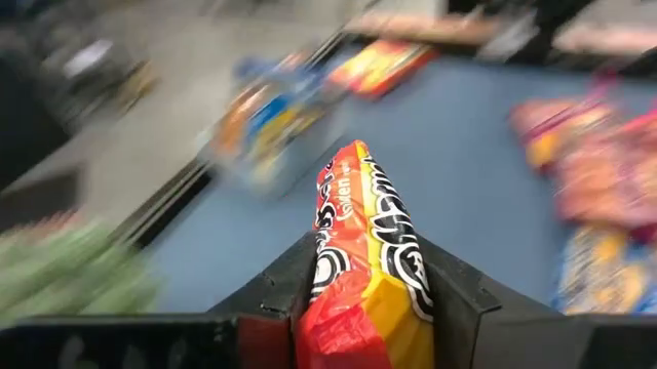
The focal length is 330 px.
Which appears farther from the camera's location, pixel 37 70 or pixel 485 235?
pixel 37 70

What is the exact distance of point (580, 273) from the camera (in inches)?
11.31

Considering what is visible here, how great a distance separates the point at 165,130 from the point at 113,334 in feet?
7.88

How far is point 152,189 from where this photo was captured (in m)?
1.77

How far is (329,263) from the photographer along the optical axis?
0.08 m

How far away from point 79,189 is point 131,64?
1591mm

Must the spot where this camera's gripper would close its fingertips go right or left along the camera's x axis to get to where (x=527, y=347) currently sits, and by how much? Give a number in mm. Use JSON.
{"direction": "right", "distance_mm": 17}

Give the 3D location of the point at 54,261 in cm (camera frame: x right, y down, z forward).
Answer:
(-20.0, 5.4, 23.8)

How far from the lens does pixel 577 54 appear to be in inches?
21.19

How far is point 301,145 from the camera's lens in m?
0.40

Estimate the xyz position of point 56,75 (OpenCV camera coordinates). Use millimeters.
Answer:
(-2206, -904, 2644)

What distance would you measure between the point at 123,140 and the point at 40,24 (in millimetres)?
1963

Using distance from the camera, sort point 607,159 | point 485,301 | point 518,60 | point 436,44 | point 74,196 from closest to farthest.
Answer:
point 485,301 < point 607,159 < point 518,60 < point 436,44 < point 74,196

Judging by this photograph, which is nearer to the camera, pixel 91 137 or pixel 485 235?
pixel 485 235

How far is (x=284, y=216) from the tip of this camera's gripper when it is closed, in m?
0.30

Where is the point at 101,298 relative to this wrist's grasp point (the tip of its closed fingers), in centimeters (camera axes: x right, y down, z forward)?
(-17.3, 6.0, 12.4)

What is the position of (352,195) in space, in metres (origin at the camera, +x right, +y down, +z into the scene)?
(0.007, 0.002, 0.103)

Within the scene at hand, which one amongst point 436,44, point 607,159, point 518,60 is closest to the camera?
point 607,159

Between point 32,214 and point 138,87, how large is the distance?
4.194ft

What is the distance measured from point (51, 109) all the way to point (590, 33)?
268.5cm

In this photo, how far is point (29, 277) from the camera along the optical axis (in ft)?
0.72

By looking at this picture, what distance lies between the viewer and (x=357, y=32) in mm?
712

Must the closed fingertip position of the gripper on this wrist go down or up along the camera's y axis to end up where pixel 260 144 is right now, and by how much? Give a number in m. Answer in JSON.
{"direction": "up", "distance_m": 0.070}

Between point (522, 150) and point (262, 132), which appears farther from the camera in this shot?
point (522, 150)

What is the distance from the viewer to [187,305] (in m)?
0.33

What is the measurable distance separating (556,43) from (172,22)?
403.8 centimetres

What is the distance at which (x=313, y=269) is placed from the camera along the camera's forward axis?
81 mm
